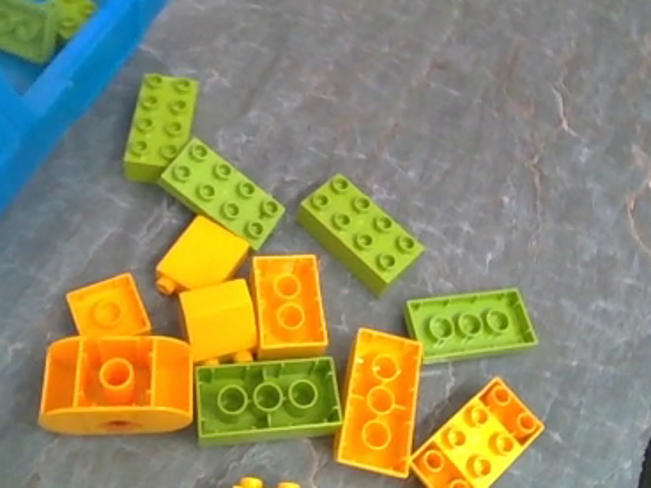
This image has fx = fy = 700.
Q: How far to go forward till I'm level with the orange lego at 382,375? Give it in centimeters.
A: 19.5
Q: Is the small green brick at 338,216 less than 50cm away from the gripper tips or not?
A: yep
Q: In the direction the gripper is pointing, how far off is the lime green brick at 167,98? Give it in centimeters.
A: 31.3
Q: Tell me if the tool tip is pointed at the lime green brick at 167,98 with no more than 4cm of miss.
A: nope
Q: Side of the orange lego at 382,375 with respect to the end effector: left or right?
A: right
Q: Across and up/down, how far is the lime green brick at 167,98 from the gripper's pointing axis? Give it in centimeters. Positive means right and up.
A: (-8.1, -5.1)
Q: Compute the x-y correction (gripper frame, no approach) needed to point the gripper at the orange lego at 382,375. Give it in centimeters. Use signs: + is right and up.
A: (3.7, -15.1)
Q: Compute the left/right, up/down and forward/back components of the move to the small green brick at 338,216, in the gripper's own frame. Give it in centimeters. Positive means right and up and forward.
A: (1.7, -9.9, 25.9)
